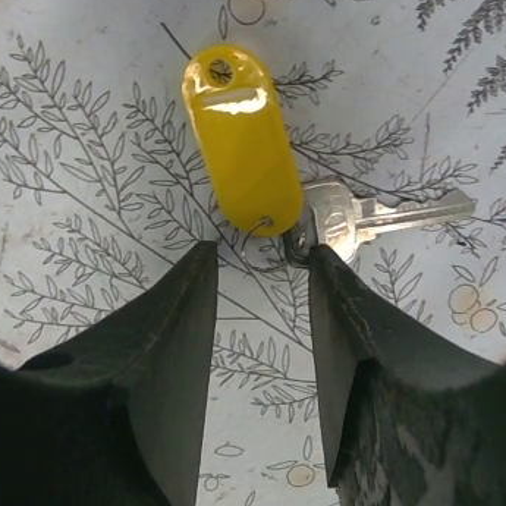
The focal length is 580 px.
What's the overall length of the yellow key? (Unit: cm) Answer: Approx. 4.7cm
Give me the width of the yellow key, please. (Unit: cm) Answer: Approx. 1.9cm
